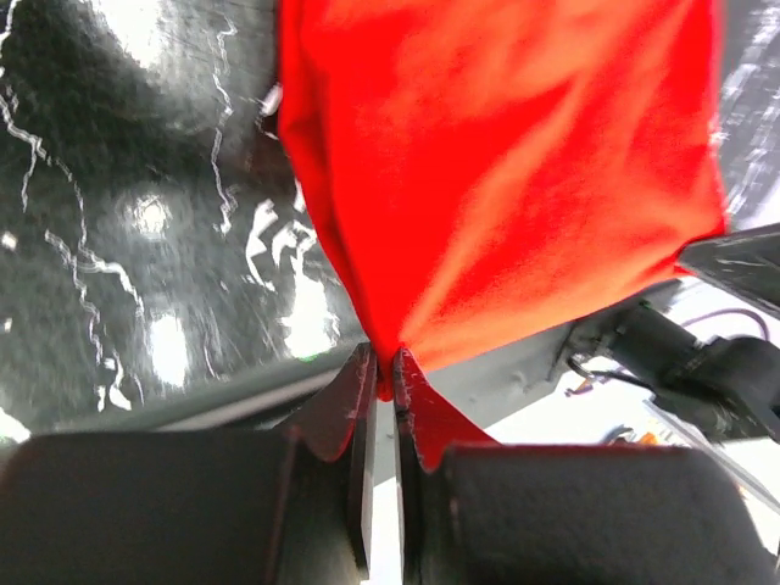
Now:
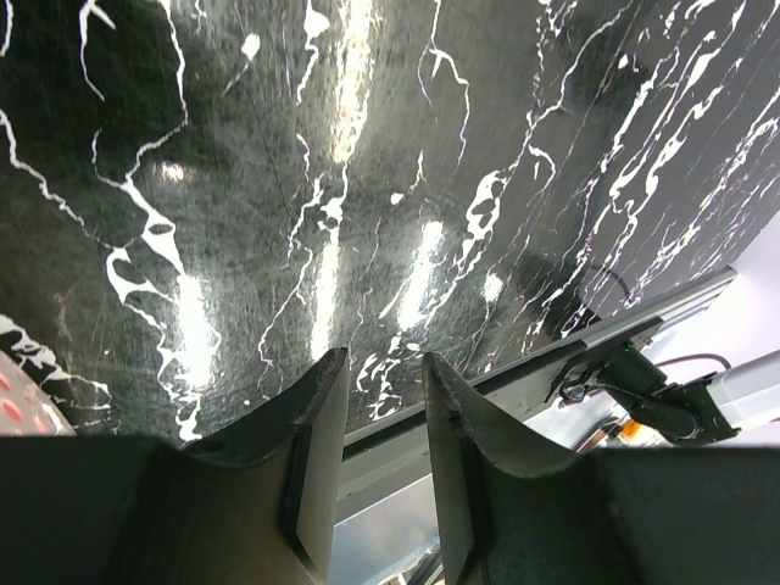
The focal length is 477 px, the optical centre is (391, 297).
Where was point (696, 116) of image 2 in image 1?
out of view
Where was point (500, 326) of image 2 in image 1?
hidden
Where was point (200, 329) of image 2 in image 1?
out of view
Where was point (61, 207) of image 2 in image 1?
out of view
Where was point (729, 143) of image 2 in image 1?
out of view
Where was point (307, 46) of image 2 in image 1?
out of view
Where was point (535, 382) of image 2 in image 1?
[533, 347]
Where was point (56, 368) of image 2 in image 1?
out of view
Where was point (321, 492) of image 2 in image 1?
on the gripper
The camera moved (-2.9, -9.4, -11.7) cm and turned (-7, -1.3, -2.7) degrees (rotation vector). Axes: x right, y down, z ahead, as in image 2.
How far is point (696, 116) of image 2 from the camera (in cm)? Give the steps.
Match in image 1: out of view, so can't triangulate
Estimated depth ~ 31.4 cm
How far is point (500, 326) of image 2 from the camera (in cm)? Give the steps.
Match in image 1: hidden, so can't triangulate
Estimated depth ~ 36.5 cm
